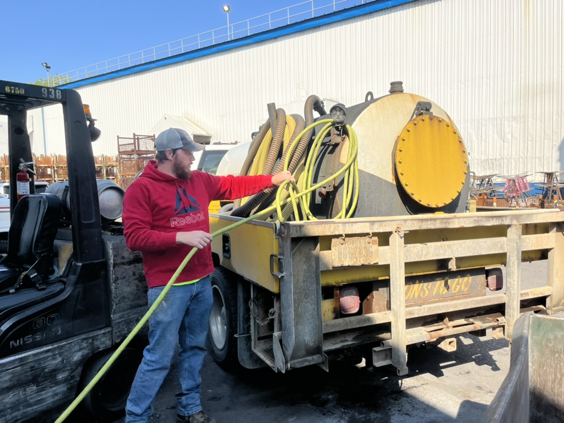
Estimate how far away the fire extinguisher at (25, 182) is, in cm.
340.8
